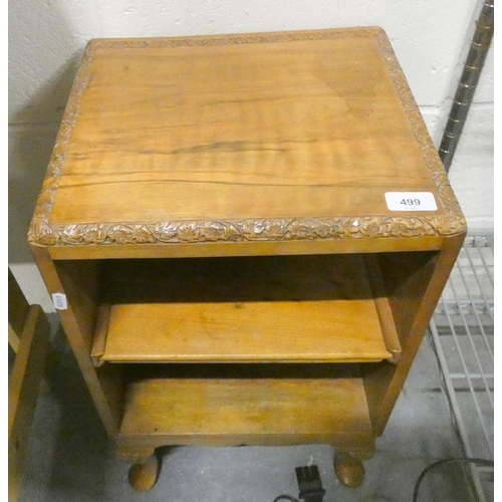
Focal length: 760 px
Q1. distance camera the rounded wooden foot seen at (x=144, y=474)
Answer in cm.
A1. approximately 120.4 cm

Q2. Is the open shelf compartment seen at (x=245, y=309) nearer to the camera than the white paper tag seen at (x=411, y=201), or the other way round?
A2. the white paper tag

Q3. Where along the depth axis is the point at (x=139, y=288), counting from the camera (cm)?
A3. approximately 100.6 cm

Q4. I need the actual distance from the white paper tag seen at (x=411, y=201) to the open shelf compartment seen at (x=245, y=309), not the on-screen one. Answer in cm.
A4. approximately 28.3 cm

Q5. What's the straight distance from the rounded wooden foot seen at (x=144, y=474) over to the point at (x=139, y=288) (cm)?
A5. approximately 36.3 cm

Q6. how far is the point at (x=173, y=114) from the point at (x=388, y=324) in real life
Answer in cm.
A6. approximately 36.9 cm

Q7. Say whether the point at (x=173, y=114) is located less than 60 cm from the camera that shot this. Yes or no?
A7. no

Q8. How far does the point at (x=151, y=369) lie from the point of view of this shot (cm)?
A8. approximately 116.1 cm

